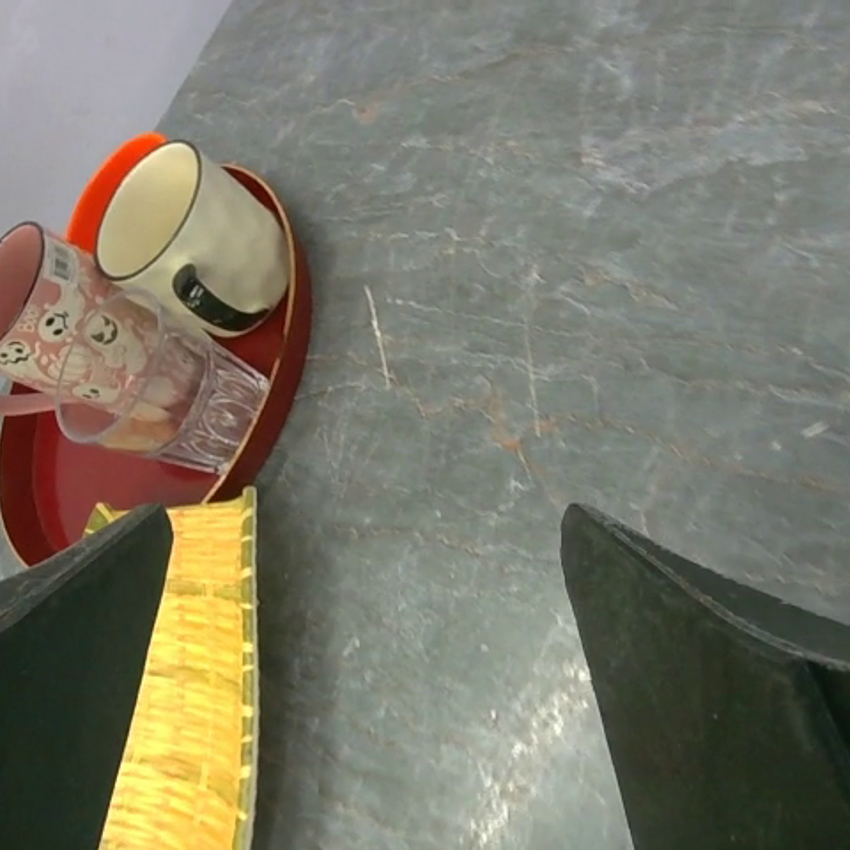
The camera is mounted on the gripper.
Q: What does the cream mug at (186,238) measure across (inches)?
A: 3.1
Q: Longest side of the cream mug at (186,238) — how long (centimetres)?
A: 11.5
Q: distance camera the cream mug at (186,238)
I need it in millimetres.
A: 358
